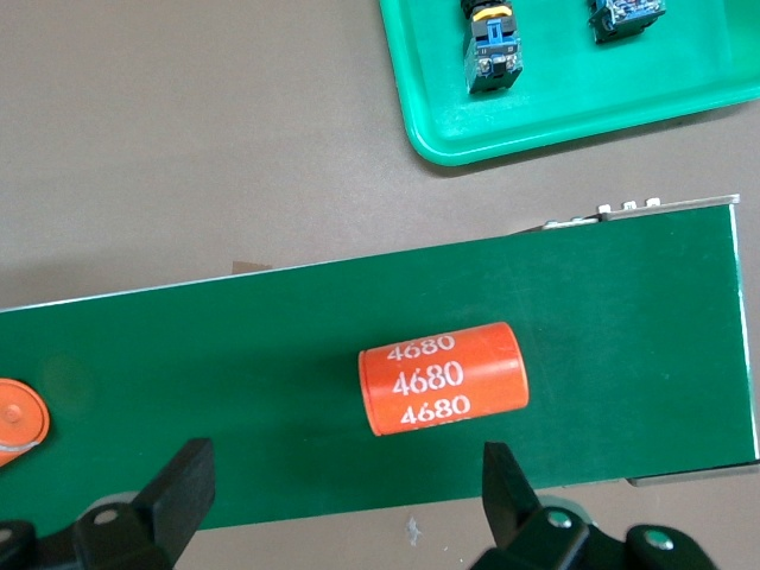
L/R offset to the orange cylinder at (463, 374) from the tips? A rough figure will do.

right by 5 centimetres

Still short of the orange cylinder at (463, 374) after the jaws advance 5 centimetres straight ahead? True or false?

false

